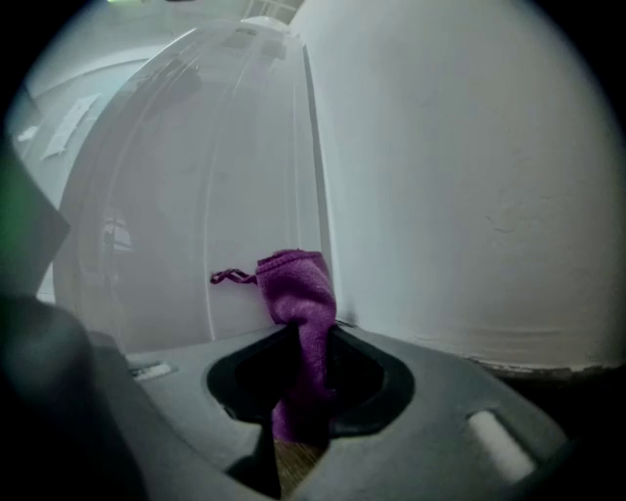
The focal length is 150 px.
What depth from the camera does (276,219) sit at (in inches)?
5.19

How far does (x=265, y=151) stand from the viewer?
127mm

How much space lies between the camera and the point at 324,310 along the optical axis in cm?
10.1

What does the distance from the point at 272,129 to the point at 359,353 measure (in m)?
0.21

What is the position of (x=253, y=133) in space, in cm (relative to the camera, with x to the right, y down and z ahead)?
(-6.1, -11.9, 12.2)

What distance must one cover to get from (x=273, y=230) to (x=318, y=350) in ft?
0.34

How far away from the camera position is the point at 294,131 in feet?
0.48

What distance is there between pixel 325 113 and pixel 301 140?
0.219ft

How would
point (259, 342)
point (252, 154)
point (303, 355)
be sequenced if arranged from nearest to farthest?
point (259, 342) < point (303, 355) < point (252, 154)

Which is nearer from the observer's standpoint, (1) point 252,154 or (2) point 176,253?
(2) point 176,253

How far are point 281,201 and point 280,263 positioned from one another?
0.07 metres

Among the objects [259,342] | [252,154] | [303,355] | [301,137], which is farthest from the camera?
[301,137]

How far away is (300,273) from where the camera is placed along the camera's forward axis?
10.4 centimetres

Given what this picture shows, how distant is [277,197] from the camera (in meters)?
0.13

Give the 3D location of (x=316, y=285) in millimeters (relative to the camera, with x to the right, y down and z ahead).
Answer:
(2, 25, 103)

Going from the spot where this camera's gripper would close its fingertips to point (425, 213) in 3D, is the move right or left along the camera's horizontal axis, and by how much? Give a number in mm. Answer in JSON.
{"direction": "right", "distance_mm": 108}

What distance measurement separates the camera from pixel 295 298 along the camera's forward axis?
0.10 meters

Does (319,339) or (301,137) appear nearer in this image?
(319,339)

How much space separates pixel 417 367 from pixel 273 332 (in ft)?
0.27

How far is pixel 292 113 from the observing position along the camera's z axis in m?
0.15

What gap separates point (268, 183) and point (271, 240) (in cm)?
5.5

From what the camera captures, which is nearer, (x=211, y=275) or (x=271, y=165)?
(x=211, y=275)

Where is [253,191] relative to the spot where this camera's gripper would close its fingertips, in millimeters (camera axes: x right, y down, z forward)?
(-47, -106, 16)

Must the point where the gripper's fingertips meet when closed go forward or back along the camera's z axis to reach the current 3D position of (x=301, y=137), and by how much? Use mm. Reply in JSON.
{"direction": "forward", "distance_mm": 45}

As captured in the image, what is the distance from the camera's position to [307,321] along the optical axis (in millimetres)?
98

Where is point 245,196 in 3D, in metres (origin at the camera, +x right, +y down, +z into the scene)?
(-0.060, -0.047, 0.118)

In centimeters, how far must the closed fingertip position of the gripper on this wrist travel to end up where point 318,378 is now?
4.7
